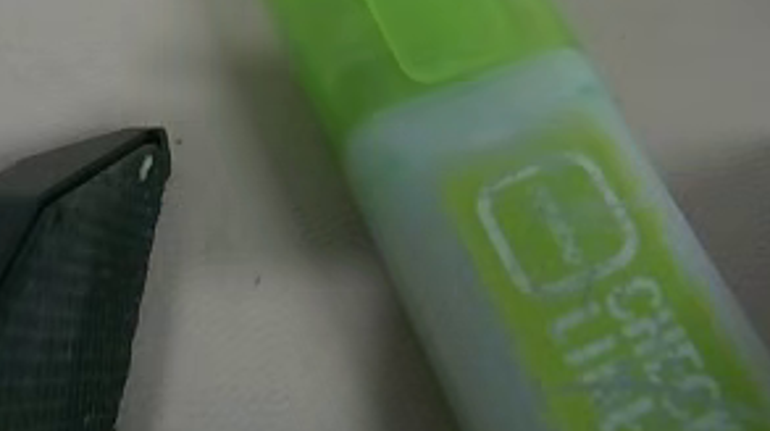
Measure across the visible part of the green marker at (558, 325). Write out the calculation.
Physical span ~ 2.3 cm
Opposite edges: (447, 394), (696, 242)
Span in pixels = sqrt((696 - 447)**2 + (394 - 242)**2) = 292 px
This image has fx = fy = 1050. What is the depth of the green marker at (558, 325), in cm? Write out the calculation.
Distance = focal length * physical span / span in pixels = 1050 * 2.3 / 292 = 8.3 cm
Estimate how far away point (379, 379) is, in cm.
9.5
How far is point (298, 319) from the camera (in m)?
0.10
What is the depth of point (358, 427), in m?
0.09
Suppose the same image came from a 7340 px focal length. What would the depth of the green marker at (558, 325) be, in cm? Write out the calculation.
Distance = focal length * physical span / span in pixels = 7340 * 2.3 / 292 = 57.8 cm
